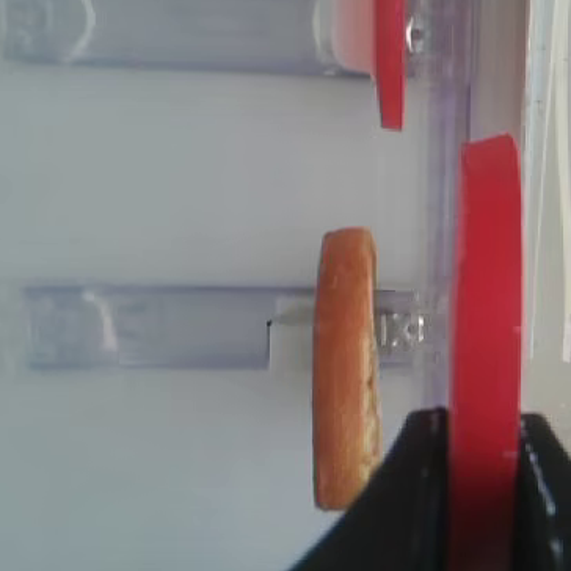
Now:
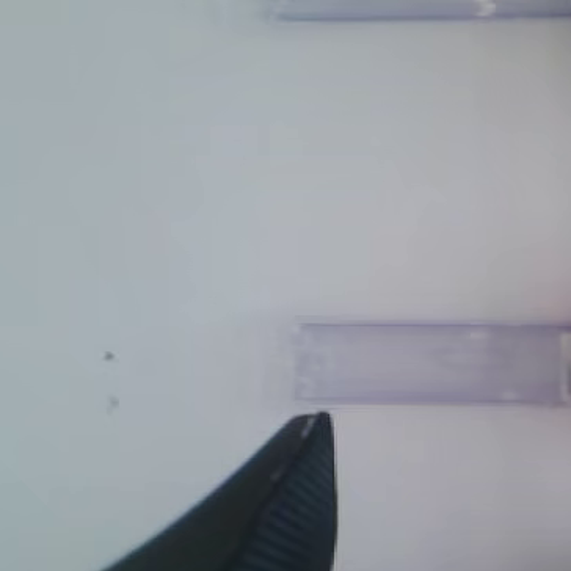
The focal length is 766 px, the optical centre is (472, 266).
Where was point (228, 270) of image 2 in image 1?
out of view
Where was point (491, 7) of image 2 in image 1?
out of view
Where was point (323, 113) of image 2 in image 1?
out of view
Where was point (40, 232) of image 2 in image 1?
out of view
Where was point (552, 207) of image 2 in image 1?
out of view
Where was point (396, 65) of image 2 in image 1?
out of view
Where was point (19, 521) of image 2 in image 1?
out of view
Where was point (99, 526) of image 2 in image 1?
out of view
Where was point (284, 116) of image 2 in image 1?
out of view
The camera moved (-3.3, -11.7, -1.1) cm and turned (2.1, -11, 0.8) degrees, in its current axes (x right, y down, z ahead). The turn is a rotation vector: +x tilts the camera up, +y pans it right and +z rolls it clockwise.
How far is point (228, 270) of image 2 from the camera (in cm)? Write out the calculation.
Match in image 1: out of view, so can't triangulate
Depth: about 31.5 cm
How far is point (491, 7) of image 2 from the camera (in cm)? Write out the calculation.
Match in image 1: out of view, so can't triangulate
Depth: about 29.6 cm
